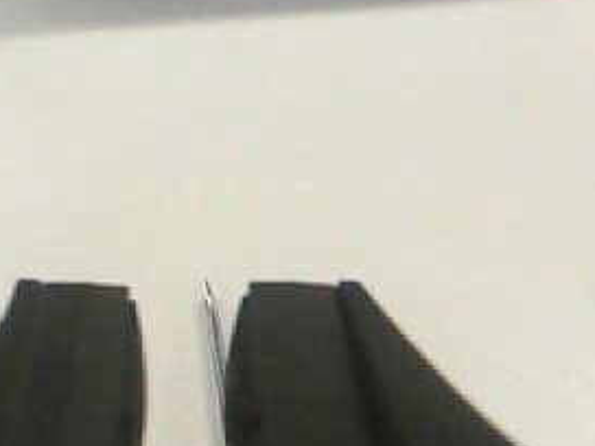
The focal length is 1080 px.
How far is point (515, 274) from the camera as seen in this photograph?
19.41 inches

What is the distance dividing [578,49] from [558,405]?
0.24 m

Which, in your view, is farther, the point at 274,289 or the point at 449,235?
the point at 449,235

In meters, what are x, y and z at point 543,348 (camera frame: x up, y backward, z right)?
(-0.049, -0.465, 0.099)

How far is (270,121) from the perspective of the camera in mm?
574

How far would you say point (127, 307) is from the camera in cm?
10.7

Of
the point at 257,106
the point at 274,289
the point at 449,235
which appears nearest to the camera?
the point at 274,289

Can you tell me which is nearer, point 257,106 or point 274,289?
point 274,289

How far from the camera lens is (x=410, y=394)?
0.314 feet

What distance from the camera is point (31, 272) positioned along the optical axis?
0.50 m

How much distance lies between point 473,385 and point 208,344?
109 millimetres

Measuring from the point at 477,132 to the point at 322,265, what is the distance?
0.393 feet

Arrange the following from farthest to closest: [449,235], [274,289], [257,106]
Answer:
[257,106], [449,235], [274,289]

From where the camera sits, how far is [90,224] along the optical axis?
1.718ft

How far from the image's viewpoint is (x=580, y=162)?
0.54m

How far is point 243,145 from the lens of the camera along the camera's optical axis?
0.56 meters

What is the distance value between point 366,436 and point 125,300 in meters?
0.03

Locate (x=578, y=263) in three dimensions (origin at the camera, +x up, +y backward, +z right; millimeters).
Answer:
(-16, -497, 122)

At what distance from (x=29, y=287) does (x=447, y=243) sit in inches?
16.04

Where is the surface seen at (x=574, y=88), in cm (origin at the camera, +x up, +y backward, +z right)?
(7.1, -58.2, 14.4)

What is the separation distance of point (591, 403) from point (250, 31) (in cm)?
29.4

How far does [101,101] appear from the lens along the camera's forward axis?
1.943 ft
